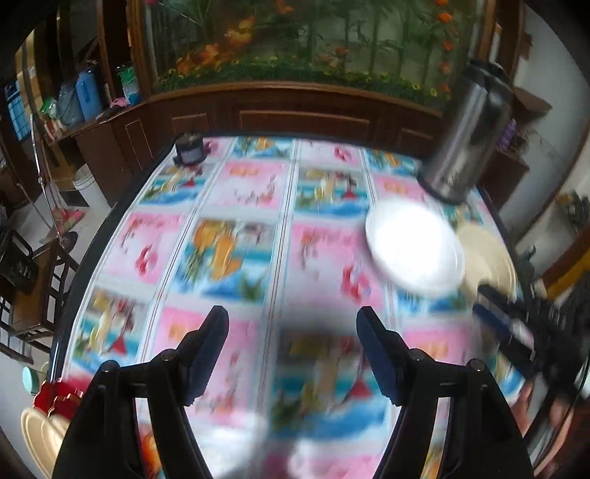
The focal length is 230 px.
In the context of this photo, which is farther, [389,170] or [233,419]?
[389,170]

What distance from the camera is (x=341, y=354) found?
0.22m

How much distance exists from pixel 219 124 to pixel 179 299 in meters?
1.07

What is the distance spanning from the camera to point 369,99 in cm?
86.0

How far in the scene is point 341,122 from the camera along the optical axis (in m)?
0.98

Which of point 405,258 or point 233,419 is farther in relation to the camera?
point 405,258

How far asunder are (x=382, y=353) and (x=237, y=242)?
0.815ft

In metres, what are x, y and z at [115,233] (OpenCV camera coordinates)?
(-0.298, -0.029, 0.297)

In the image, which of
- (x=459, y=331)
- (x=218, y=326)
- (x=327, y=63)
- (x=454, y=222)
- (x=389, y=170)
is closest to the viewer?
(x=218, y=326)

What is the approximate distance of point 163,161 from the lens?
414 millimetres

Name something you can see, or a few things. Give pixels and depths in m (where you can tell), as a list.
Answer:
- small dark jar [189, 147]: 0.367 m
- steel thermos [465, 136]: 0.262 m
- cream plate [41, 439]
- white bowl [413, 249]: 0.293 m
- red plate [55, 400]
- patterned tablecloth [240, 251]: 0.288 m

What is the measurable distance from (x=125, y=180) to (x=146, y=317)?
1345 mm

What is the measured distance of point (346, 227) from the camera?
1.045ft

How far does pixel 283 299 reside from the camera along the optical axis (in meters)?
0.25

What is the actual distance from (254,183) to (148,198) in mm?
199

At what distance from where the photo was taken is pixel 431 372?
0.06 metres

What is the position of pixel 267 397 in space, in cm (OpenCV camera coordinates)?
(-2.5, 14.5, 19.0)

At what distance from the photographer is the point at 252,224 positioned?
0.31 metres
